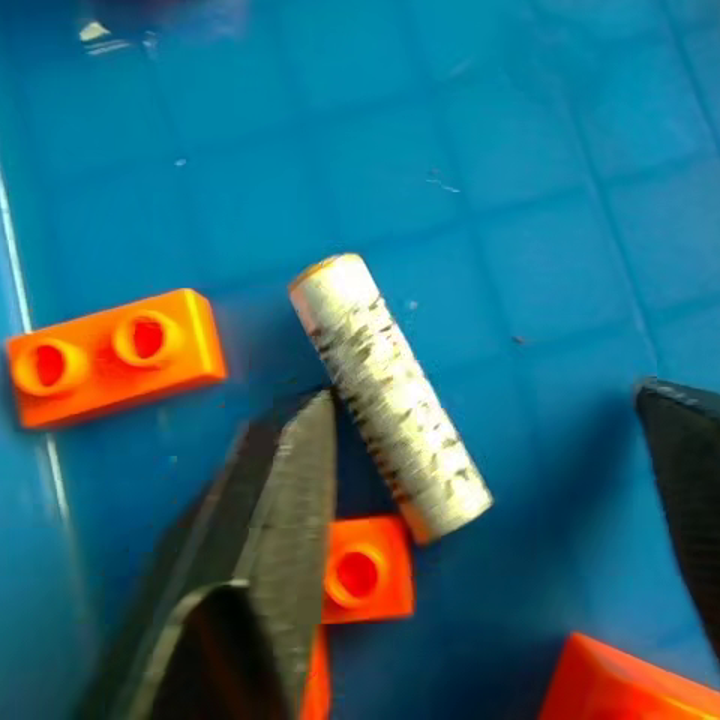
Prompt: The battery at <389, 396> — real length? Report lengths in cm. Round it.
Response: 5cm

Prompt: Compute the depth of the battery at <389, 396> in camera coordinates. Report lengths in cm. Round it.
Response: 9cm

